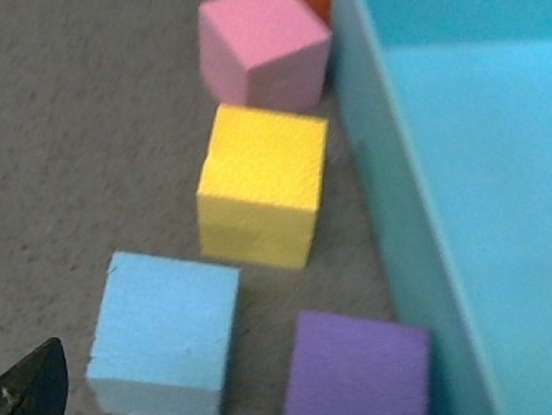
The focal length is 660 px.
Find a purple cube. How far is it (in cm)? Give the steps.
Location: (357, 395)
Edge pixels: (289, 390), (428, 410)
Span in the image = √((428 − 289)² + (410 − 390)²) = 140 px
True span ≈ 5.8 cm
Depth = focal length × true span / span in the image = 660 × 5.8 / 140 = 27.3 cm
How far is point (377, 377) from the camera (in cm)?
27.6
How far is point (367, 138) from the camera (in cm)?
36.9
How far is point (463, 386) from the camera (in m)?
0.269
